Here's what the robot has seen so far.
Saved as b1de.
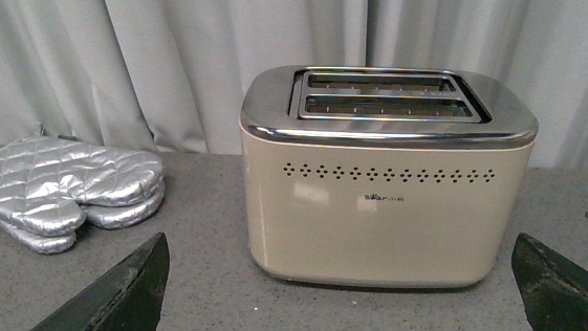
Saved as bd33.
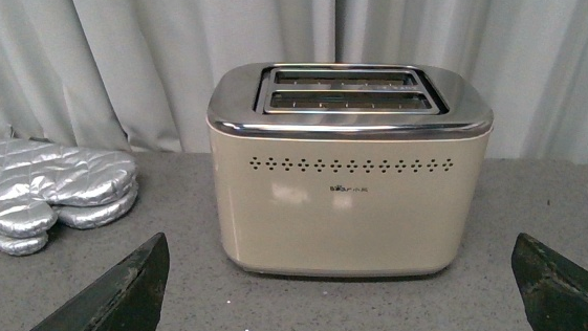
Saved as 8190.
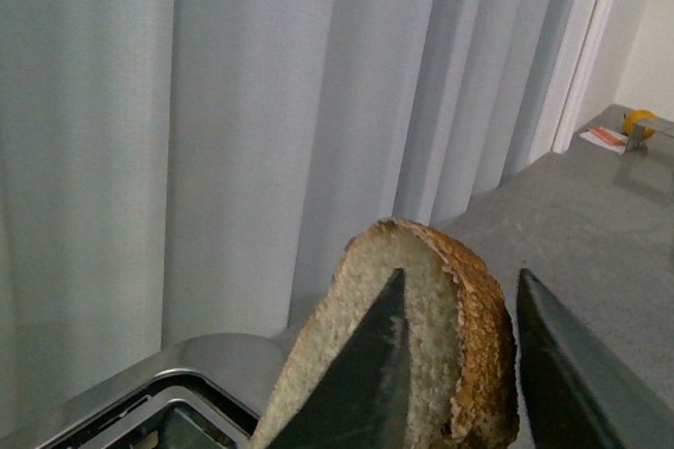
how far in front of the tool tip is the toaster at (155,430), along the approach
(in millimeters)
65
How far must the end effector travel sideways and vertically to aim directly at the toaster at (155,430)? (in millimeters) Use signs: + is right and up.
[-112, -144]
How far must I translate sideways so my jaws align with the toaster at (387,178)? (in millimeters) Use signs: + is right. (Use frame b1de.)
63
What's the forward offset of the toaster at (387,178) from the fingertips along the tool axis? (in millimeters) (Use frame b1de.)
204
